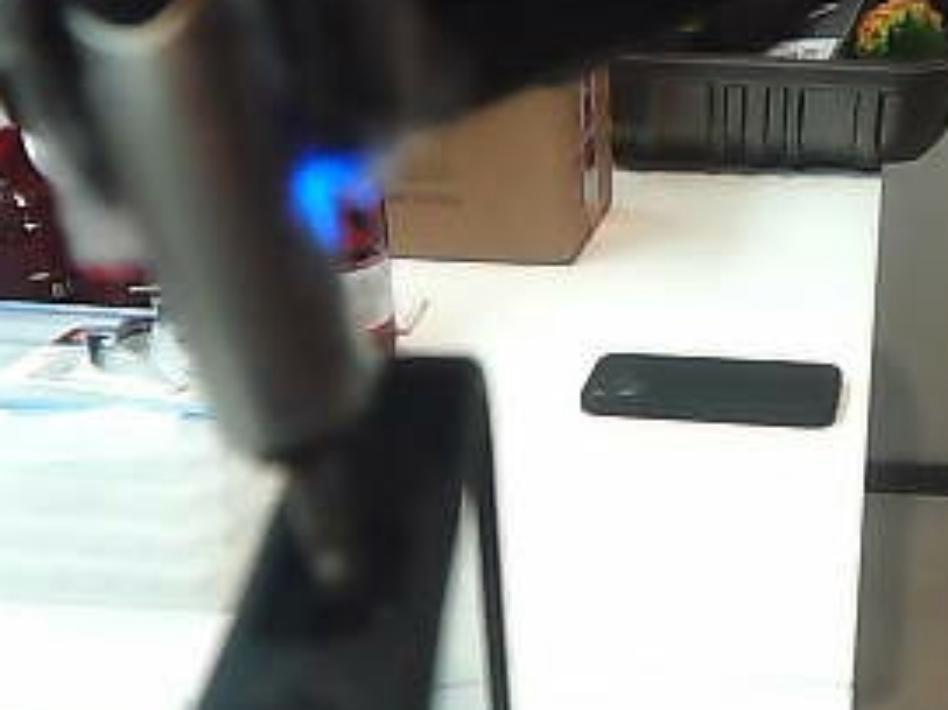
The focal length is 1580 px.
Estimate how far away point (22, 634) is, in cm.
80.5
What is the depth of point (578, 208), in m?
1.27
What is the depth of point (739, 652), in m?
0.76
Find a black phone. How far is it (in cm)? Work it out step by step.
Pixel: (648, 389)
Edge pixels: (586, 382), (837, 396)
Apparent size = sqrt((837 - 586)^2 + (396 - 382)^2) = 251 px
Actual size: about 16.2 cm
Distance from the camera = focal length * actual size / apparent size = 1580 * 16.2 / 251 = 102.0 cm
